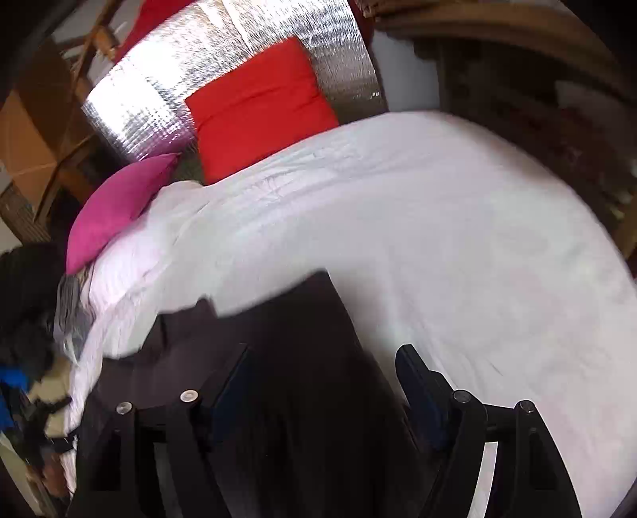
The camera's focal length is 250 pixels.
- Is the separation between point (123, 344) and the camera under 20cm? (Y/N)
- N
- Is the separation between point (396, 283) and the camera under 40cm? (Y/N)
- Y
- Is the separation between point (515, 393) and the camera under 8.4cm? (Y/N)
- N
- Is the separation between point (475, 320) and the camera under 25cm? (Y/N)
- Y
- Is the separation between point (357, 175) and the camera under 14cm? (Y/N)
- N
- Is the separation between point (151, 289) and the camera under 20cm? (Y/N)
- N
